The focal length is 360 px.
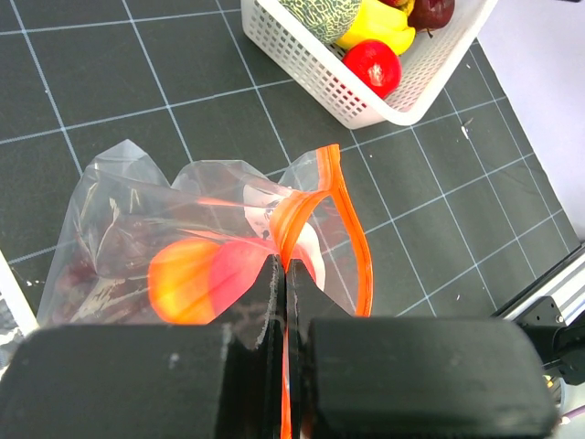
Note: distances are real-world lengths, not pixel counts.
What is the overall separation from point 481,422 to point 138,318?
34.2 centimetres

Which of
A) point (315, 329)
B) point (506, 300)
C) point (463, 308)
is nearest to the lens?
point (315, 329)

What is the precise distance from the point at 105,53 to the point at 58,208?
174 mm

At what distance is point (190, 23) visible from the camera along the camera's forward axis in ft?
1.38

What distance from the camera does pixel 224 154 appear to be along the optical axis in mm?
399

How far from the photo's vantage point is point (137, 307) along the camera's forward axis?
1.084 feet

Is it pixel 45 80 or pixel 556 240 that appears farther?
pixel 556 240

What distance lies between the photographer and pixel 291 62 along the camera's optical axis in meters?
0.42

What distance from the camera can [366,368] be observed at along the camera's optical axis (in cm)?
3.6

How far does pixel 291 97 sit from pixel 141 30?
0.606 feet

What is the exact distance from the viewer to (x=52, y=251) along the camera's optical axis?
12.42 inches

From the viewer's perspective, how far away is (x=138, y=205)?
35.0cm

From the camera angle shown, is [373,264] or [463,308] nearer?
[373,264]

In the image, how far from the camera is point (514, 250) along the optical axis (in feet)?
1.78

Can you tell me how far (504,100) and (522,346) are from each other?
0.71 meters

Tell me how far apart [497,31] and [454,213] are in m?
0.38

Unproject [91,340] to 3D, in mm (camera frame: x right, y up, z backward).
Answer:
(-21, -13, -38)

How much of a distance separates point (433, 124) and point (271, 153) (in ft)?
0.89

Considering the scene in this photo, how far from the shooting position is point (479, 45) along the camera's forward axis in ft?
2.08

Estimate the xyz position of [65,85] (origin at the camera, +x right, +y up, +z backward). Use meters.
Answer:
(-0.227, 0.135, -0.353)

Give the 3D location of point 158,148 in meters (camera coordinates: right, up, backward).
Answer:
(-0.141, 0.076, -0.373)

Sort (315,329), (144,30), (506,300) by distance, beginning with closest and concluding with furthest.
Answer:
(315,329)
(144,30)
(506,300)

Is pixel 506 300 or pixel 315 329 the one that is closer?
pixel 315 329
